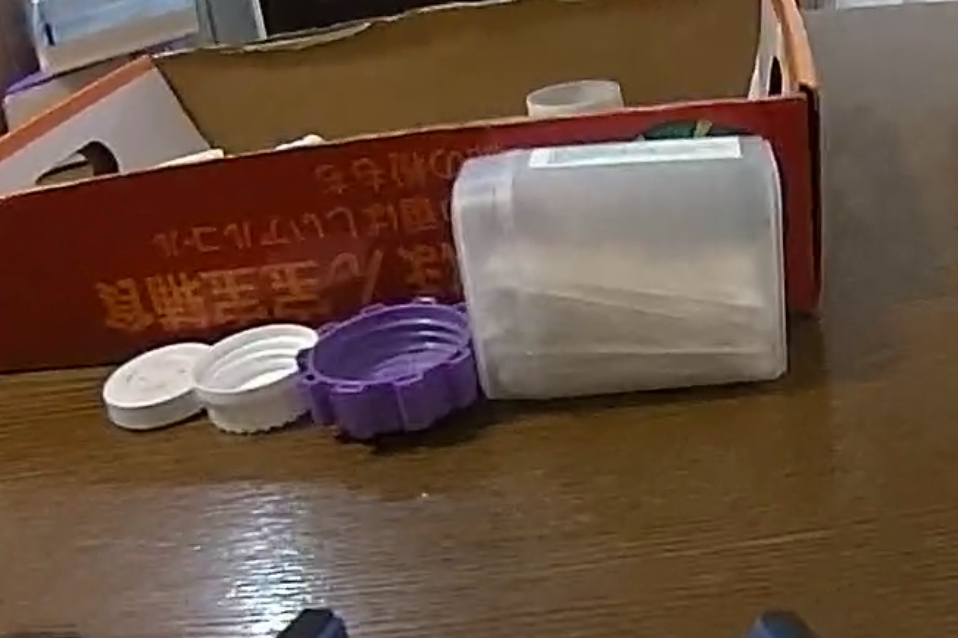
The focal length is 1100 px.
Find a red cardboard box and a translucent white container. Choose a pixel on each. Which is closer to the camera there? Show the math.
Red cardboard box: at (61, 247), depth ≈ 34.4 cm
Translucent white container: at (608, 266), depth ≈ 28.0 cm
Compare the depths: 28.0 < 34.4
Answer: translucent white container
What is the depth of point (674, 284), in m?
0.281
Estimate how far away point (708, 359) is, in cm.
28.8
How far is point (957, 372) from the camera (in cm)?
28.6
